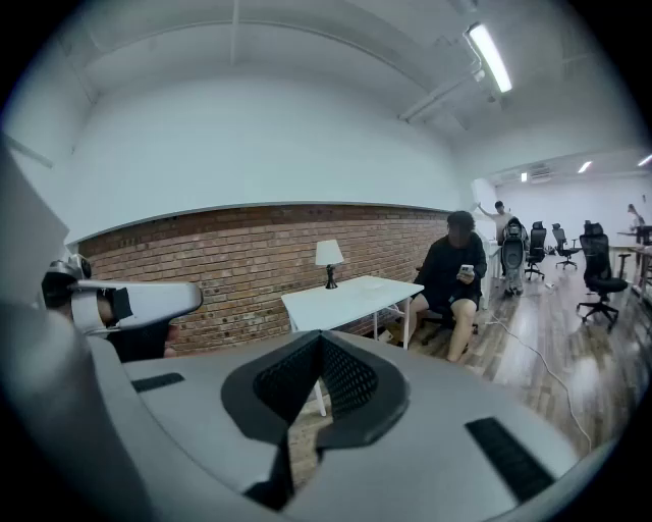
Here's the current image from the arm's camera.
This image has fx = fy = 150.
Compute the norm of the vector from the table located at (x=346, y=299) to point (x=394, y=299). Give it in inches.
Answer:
About 10.7 inches.
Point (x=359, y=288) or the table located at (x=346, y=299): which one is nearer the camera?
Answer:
The table located at (x=346, y=299).
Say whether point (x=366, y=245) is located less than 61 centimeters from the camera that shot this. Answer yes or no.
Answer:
No.
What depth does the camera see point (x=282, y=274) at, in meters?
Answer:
About 1.178 meters.
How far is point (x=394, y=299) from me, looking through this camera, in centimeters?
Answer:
About 77.4 centimeters.
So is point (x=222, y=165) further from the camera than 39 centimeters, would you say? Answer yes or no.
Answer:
Yes.
